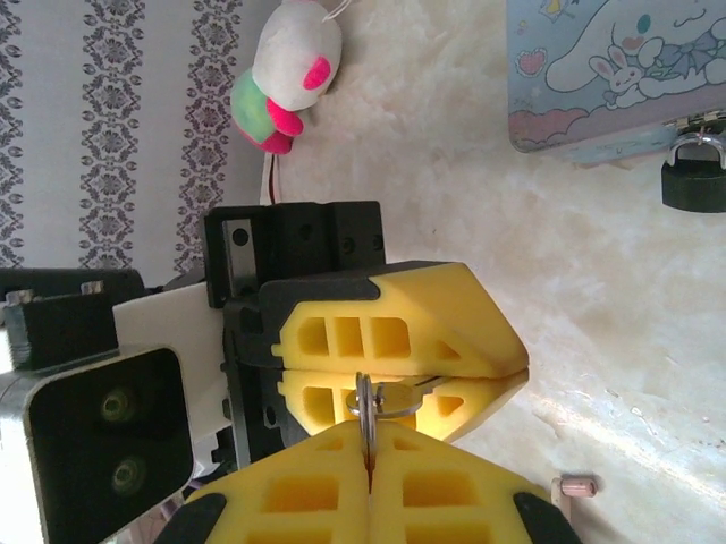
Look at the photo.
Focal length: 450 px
Note to self: check how much farther the surface at [651, 27] is from the camera than the surface at [436, 334]. A rough figure will do.
95 mm farther.
Note to self: check how much farther the surface at [32, 262] is from the camera than the surface at [66, 382]. A rough figure will do.
503 mm farther.
Note to self: check how much farther the surface at [79, 238] is from the camera than the surface at [435, 314]. A rough figure will do.
525 mm farther.
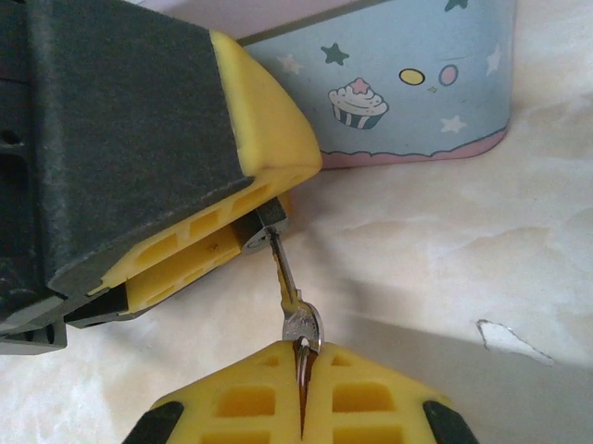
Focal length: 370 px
Note to self: check how much farther the surface at [281, 73] is from the camera than the surface at [122, 106]. A rough figure will do.
34 mm farther.
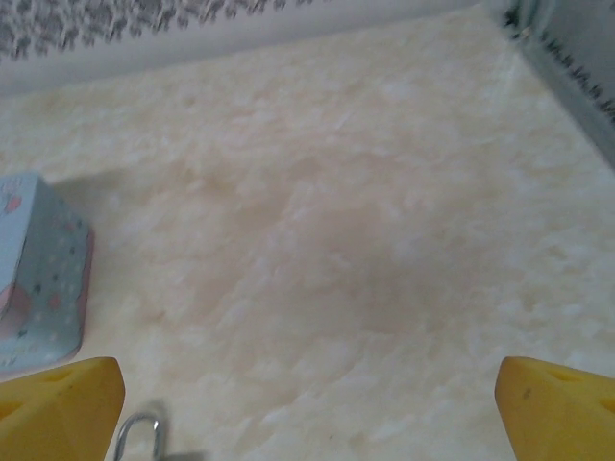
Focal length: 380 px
Note to self: check how much farther the surface at [456, 181] is from the camera than the surface at [50, 241]. A rough figure will do.
52 mm farther.
